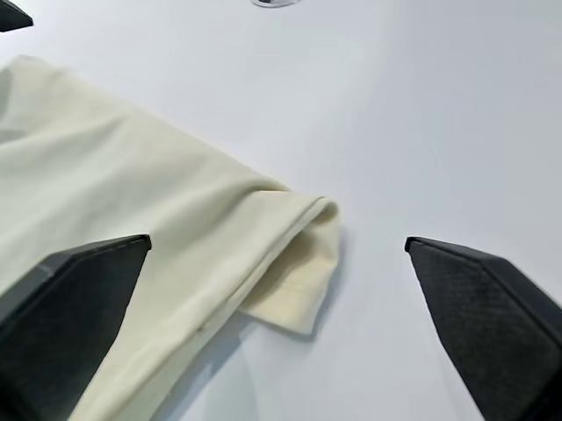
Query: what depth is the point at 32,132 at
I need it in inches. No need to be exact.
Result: approx. 9 in
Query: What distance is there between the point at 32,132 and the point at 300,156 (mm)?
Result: approx. 227 mm
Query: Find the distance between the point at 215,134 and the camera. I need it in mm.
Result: approx. 196 mm
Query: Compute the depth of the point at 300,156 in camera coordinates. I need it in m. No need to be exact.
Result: approx. 0.18 m
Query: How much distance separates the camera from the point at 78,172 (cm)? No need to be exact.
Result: approx. 19 cm
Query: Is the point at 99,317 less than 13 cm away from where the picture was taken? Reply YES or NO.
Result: YES
